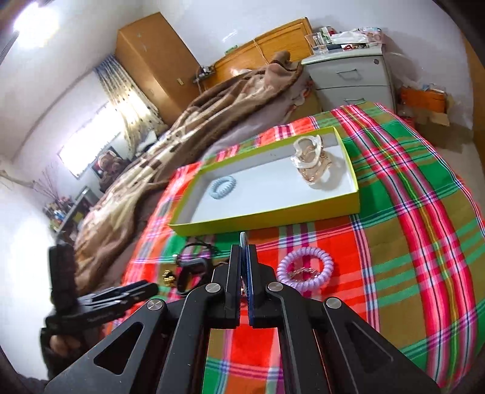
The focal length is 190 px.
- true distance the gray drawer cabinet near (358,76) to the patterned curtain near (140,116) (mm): 2580
